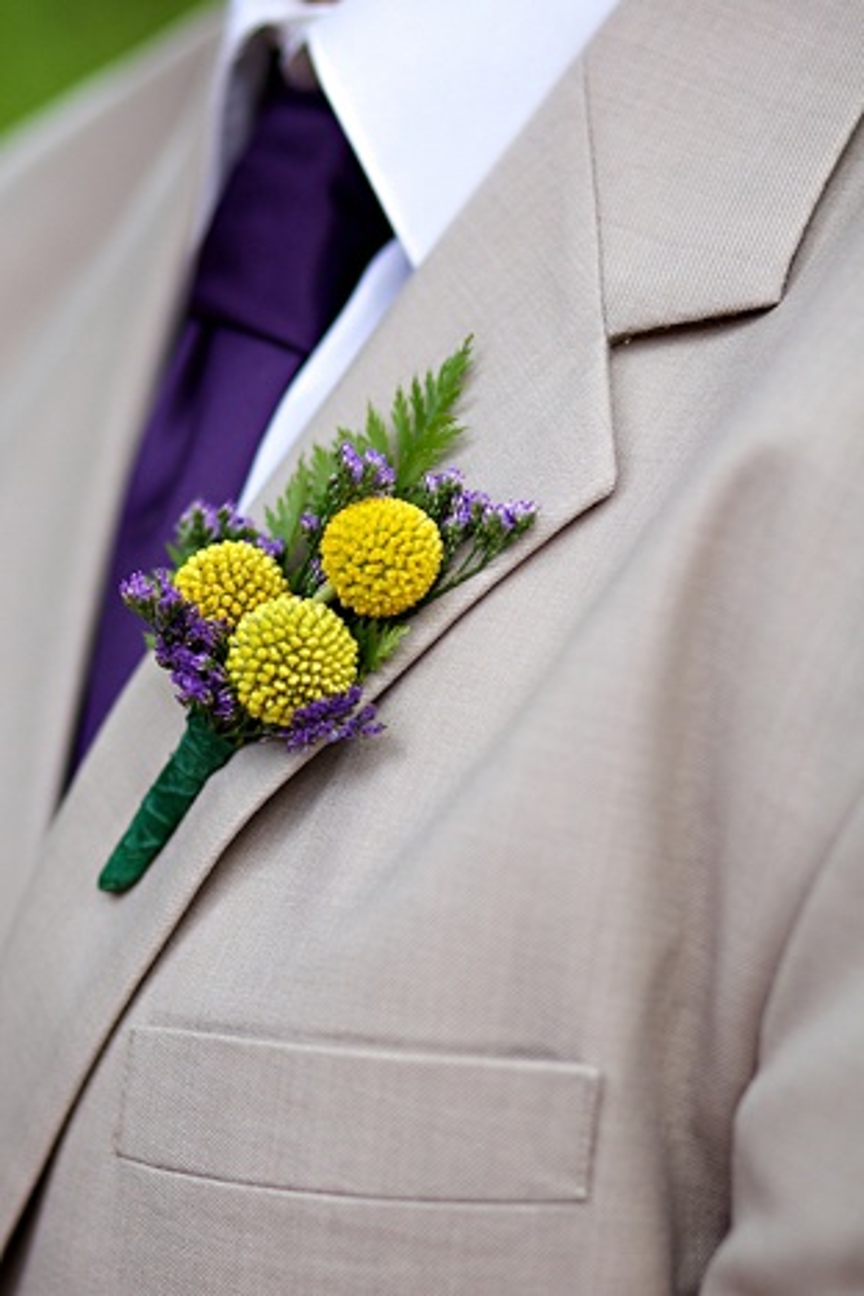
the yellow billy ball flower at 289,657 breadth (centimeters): 3
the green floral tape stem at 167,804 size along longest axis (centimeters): 4
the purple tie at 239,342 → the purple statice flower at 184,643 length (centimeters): 18
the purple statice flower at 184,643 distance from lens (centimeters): 51
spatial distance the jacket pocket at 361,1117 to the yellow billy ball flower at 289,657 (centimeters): 10
